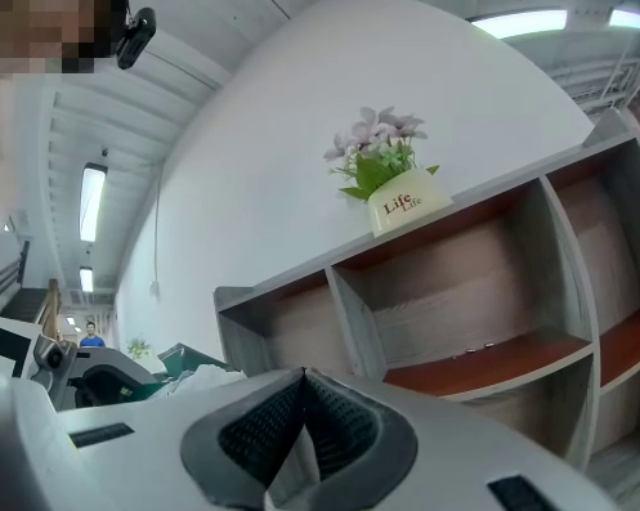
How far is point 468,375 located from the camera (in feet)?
0.657

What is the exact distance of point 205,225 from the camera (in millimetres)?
758

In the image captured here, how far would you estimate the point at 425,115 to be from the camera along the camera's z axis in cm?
36.1

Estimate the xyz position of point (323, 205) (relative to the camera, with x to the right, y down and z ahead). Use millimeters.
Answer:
(10, -120, 461)

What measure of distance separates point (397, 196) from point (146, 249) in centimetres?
196.1

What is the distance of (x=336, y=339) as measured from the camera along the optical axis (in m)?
0.394

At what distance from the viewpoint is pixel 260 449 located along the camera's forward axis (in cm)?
5.2

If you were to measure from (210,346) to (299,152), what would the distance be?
2.470 feet

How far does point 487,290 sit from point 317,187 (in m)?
0.421

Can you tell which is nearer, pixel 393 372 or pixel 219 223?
pixel 393 372

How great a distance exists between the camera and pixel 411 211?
0.245m

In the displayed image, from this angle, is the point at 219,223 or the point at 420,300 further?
the point at 219,223

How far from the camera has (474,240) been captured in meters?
0.295

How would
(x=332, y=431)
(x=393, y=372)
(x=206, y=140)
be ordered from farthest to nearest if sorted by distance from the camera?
(x=206, y=140), (x=393, y=372), (x=332, y=431)

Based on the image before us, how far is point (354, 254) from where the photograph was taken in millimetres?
273

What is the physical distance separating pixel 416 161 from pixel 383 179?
0.505 feet

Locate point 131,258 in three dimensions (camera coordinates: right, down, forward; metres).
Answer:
(-2.252, -0.027, 1.769)

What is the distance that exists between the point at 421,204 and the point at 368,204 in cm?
9.2

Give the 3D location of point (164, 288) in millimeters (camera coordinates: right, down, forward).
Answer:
(-950, 186, 973)

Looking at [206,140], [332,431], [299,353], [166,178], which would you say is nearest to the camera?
[332,431]

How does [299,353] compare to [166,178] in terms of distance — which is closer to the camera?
[299,353]

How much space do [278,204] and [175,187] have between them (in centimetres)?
105.3

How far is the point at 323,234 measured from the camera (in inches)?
17.64
